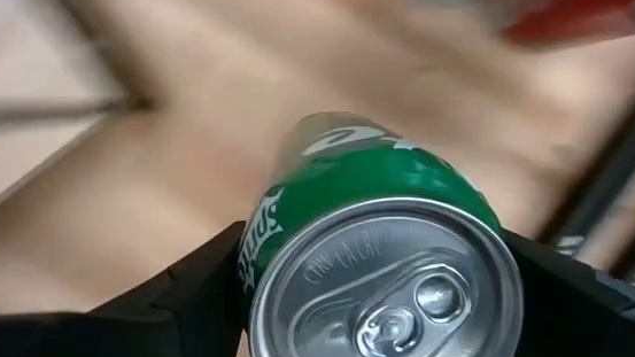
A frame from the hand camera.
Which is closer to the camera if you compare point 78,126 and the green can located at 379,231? green can located at 379,231
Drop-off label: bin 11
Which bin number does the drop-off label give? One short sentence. The drop-off label gives bin 11.
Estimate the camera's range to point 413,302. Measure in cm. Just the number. 7
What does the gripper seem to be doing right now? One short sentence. It seems to be holding a drink can between its jaws.
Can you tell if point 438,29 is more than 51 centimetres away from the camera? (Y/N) N.
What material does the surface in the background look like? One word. Wood
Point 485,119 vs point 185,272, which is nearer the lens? point 185,272
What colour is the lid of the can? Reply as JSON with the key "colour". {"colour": "silver"}
